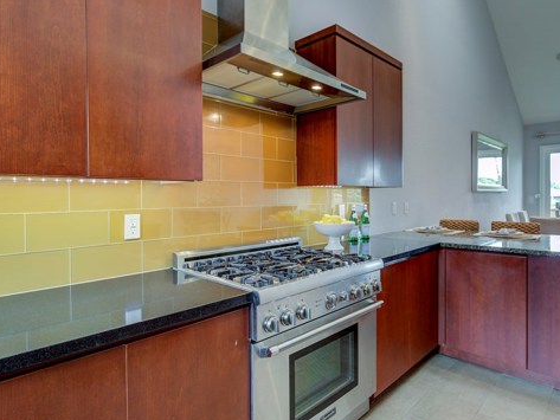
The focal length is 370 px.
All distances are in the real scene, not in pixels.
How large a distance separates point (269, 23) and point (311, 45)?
443mm

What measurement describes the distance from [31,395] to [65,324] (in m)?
0.18

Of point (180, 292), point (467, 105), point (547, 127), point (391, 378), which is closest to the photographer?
point (180, 292)

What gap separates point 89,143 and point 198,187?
2.42 ft

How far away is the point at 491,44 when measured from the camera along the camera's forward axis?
5563 millimetres

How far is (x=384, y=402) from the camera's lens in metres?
2.13

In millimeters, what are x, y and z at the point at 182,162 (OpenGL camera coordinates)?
(-368, 181, -1437)

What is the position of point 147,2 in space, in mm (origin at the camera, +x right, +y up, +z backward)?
(-467, 734, -1343)

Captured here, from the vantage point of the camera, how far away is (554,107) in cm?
648

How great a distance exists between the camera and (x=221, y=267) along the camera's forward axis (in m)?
1.74

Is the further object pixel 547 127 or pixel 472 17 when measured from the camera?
pixel 547 127

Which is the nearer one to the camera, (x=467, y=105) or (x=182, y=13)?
(x=182, y=13)

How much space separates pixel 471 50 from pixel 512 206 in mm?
2944

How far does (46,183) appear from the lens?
144 centimetres

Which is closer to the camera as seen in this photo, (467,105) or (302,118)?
(302,118)

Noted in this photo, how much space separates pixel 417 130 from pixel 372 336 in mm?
2511

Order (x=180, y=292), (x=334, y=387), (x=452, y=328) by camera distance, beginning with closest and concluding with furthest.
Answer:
1. (x=180, y=292)
2. (x=334, y=387)
3. (x=452, y=328)

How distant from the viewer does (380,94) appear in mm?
2486

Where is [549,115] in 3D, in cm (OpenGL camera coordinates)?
(506, 177, -672)

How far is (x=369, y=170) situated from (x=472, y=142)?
323 cm

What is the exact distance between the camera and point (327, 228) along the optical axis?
2267 mm

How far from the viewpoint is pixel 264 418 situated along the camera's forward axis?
1.42m

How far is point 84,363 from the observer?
0.99m
